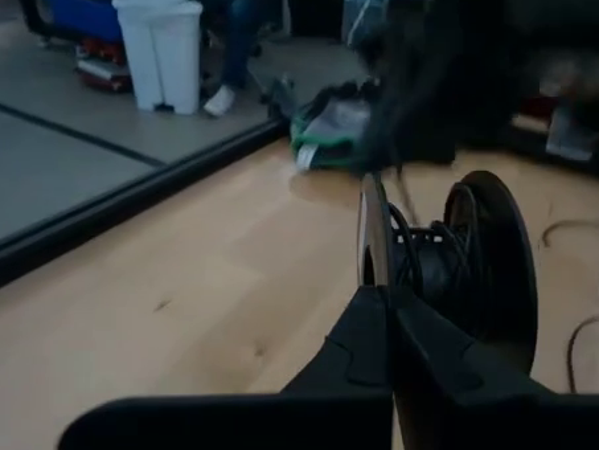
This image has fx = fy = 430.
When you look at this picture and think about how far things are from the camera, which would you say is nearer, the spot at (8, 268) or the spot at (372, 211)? spot at (372, 211)
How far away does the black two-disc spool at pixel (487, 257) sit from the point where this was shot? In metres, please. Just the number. 0.128
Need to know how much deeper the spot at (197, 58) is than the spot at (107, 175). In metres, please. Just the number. 0.615
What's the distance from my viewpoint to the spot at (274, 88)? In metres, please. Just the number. 0.548
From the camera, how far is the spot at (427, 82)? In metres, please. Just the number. 0.194
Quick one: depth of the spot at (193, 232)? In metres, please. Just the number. 0.338
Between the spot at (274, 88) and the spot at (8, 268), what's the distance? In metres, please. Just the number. 0.362
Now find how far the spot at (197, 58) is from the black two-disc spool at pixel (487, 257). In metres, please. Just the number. 2.775
